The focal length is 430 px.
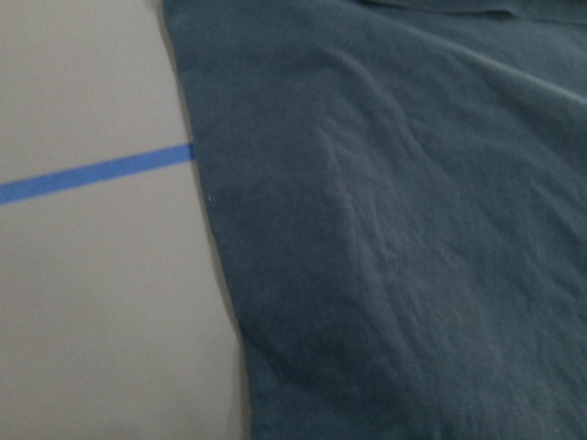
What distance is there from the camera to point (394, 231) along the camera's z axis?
0.694ft

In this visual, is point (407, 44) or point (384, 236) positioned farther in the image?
point (407, 44)

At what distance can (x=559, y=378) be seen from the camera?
0.665ft

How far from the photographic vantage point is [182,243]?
0.192 m

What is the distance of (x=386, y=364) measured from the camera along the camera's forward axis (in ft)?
0.593

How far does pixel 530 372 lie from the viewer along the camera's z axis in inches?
7.88

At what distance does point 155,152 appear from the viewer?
20.5cm

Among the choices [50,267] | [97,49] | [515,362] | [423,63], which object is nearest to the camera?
[50,267]

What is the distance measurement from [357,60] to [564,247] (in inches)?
6.05

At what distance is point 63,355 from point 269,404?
0.082 m

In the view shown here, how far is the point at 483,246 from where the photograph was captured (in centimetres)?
22.1

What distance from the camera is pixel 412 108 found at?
9.56 inches

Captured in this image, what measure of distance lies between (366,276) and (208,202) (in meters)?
0.080

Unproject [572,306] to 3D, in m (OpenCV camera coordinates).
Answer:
(0.144, 0.043, 0.219)

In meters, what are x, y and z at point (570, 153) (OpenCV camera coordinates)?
(0.167, -0.042, 0.258)

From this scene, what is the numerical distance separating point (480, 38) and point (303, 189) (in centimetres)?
17.2

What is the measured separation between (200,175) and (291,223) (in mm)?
49

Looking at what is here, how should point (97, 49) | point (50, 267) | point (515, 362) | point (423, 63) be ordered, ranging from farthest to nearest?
point (423, 63), point (97, 49), point (515, 362), point (50, 267)

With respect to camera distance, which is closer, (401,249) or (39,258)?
(39,258)

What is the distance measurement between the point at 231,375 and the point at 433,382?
86 mm

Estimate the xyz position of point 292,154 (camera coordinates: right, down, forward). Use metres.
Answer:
(-0.001, -0.034, 0.213)

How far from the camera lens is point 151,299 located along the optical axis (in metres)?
0.179

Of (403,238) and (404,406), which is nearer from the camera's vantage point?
(404,406)
